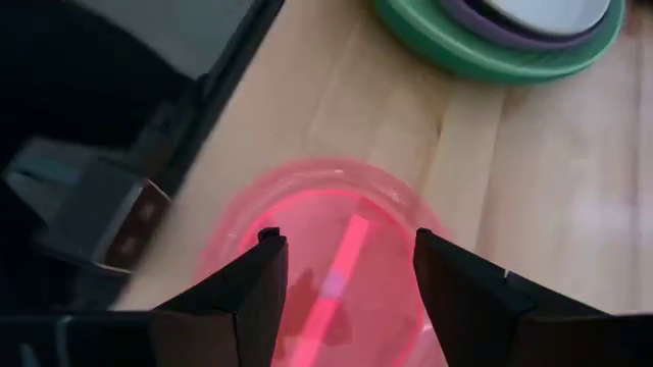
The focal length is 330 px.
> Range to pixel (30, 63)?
7.8 in.
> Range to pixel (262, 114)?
8.8 in.
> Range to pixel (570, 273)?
9.5 in.
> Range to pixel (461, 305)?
3.1 in.
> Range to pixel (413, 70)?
10.3 in.
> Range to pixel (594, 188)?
10.6 in.
